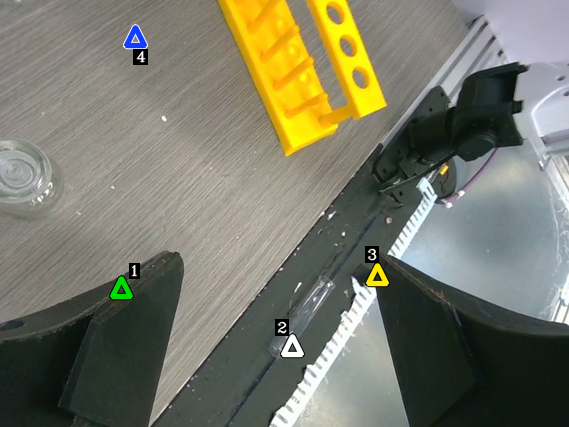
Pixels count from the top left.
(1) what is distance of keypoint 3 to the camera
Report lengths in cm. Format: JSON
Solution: {"result_cm": 14.4}
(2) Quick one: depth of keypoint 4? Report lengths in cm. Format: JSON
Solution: {"result_cm": 32.2}
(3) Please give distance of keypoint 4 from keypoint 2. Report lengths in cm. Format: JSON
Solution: {"result_cm": 34.6}
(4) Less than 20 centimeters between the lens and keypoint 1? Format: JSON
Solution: {"result": true}
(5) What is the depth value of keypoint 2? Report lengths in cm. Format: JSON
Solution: {"result_cm": 37.9}
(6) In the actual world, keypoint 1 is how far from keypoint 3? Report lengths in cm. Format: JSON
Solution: {"result_cm": 9.6}
